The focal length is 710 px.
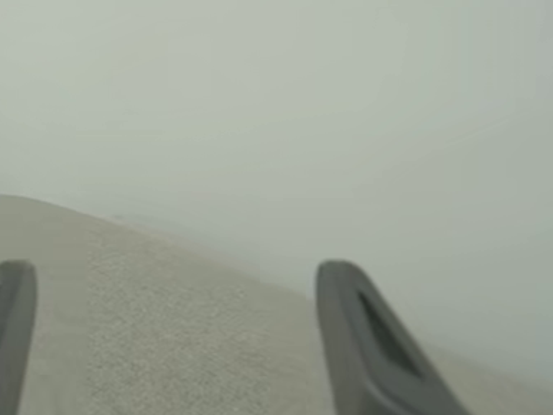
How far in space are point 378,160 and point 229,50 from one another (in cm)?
17.9

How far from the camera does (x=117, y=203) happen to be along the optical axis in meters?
0.822

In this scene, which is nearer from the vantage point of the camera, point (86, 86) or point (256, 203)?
point (256, 203)

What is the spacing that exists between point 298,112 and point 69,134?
323 millimetres

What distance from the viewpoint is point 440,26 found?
1.874ft

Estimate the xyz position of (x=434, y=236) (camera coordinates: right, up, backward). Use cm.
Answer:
(13.1, -2.4, -62.0)

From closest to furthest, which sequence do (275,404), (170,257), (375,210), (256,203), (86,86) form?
(275,404), (170,257), (375,210), (256,203), (86,86)

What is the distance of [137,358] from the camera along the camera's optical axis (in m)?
0.399

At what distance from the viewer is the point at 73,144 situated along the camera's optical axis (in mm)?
838

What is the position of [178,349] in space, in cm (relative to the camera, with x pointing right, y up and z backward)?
(-5.9, -8.5, -41.5)

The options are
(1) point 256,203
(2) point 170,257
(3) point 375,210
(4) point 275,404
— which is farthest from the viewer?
(1) point 256,203

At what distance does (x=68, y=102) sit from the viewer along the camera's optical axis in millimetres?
822

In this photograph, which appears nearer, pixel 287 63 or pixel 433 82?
pixel 433 82

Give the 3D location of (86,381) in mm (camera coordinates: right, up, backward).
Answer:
(-105, -96, -375)

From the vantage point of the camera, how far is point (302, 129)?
659 millimetres

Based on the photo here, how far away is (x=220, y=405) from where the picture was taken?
1.212 feet

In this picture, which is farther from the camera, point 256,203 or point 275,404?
point 256,203

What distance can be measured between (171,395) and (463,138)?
1.089 feet

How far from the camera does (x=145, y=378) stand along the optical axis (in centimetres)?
38.4

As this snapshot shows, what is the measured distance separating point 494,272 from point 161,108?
366 millimetres

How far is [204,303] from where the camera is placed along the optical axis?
1.573 ft

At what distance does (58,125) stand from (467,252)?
505 mm

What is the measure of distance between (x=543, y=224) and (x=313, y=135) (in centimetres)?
20.4
